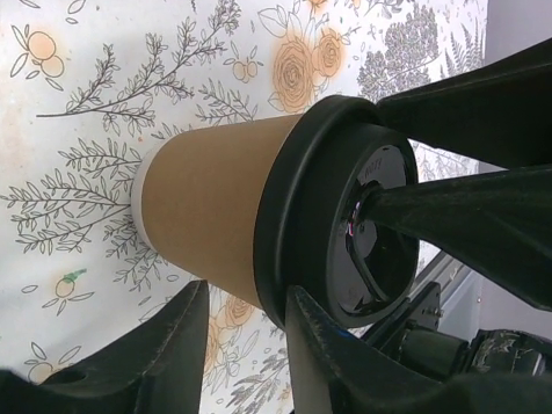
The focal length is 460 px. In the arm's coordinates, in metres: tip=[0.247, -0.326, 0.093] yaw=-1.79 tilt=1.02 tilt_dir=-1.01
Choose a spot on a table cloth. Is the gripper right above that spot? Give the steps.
Table cloth: pixel (40, 72)
Spot straight below the gripper: (244, 294)
Error right in the image ~ -0.024 m
Error up in the image ~ 0.074 m
Image right, in the arm's axes = (cos(yaw), sin(yaw)) = (cos(-1.79), sin(-1.79)) = (-0.217, -0.976)
Image up, in the arm's axes = (-sin(yaw), cos(yaw)) = (0.976, -0.217)
Move = error right * image right + error up * image up = -0.024 * (-0.217, -0.976) + 0.074 * (0.976, -0.217) = (0.077, 0.007) m
New position = tip + move = (0.247, -0.326) + (0.077, 0.007) = (0.324, -0.319) m
Distance to move = sqrt(0.077**2 + 0.007**2) = 0.077 m
Lined up (within 0.02 m)? 0.077 >= 0.02, so no
